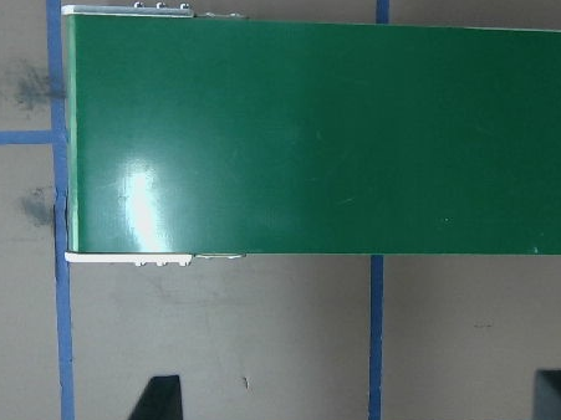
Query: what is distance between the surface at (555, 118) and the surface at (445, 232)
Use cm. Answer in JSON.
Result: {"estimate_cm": 10.6}
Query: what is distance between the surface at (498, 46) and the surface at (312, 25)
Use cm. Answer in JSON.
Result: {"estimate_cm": 12.2}
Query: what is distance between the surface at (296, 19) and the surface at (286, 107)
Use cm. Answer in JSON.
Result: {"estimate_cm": 9.7}
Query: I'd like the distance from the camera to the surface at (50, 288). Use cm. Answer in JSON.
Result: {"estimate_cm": 45.4}
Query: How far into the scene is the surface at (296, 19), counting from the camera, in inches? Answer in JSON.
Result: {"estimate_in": 16.7}
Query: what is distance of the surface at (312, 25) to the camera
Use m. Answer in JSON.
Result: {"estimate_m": 0.359}
